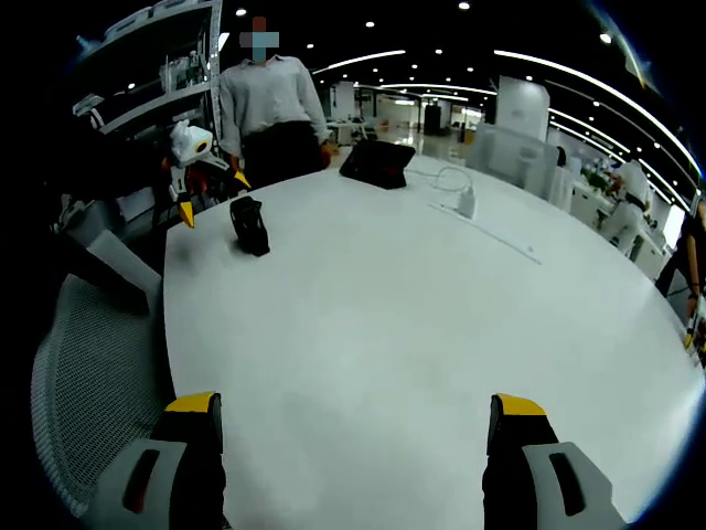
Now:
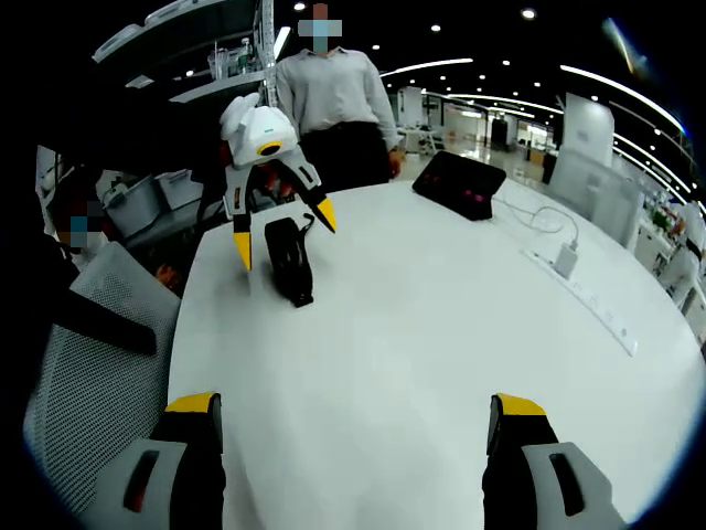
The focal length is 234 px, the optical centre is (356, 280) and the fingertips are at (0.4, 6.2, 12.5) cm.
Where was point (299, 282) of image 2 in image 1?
[257, 242]
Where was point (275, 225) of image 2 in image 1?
[238, 203]
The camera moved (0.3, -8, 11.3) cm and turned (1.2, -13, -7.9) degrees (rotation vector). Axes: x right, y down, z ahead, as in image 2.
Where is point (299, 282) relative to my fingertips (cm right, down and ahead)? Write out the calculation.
In image 1: (257, 242)
Lens distortion: too large to triangulate
Depth ≈ 29.2 cm
Right of the camera = (x − centre x) × depth ÷ focal length = (299 − 356) × 29.2 ÷ 234 = -7.1 cm
Down from the camera = (y − centre y) × depth ÷ focal length = (282 − 280) × 29.2 ÷ 234 = 0.2 cm
Offset = (right, down, depth) − fingertips = (-7.1, 0.2, 29.2) − (0.4, 6.2, 12.5) = (-7.5, -6.0, 16.7) cm
Between the fingers? no
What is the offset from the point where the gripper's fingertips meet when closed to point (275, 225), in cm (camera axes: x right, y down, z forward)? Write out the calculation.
In image 1: (238, 203)
Lens distortion: too large to triangulate
Depth ≈ 29.9 cm
Right of the camera ≈ -11.0 cm
Down from the camera ≈ -7.5 cm
Offset = (right, down, depth) − fingertips = (-11.0, -7.5, 29.9) − (0.4, 6.2, 12.5) = (-11.4, -13.7, 17.4) cm
Between the fingers? no
